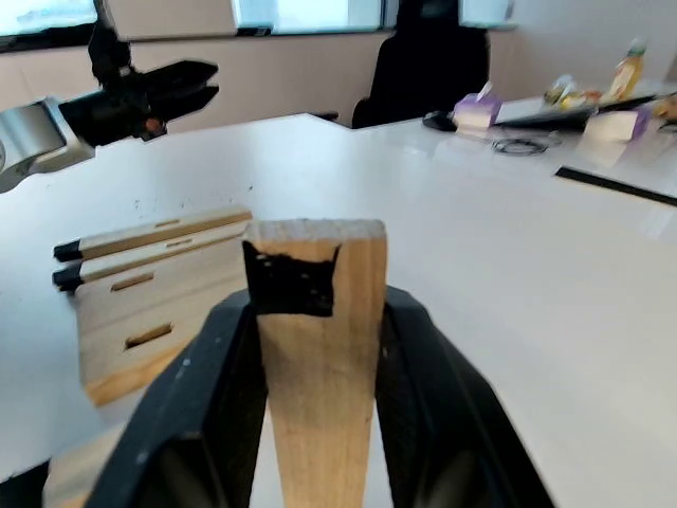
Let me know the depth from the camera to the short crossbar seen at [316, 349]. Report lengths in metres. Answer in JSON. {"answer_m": 0.078}
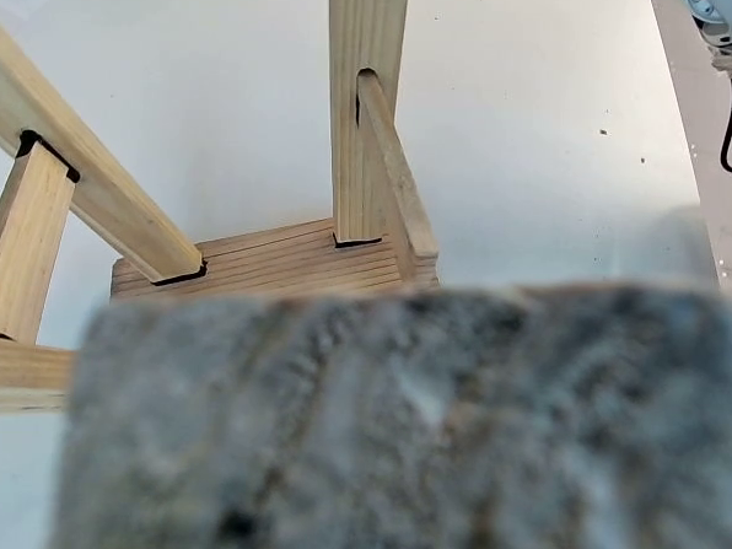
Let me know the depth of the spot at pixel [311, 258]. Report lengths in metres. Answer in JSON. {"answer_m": 0.264}
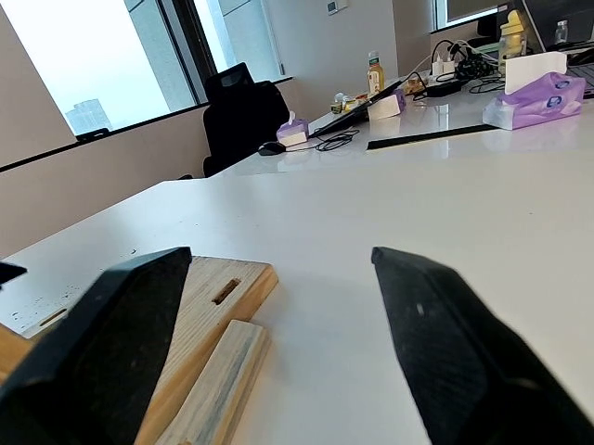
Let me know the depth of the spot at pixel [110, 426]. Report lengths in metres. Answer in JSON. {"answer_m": 0.061}
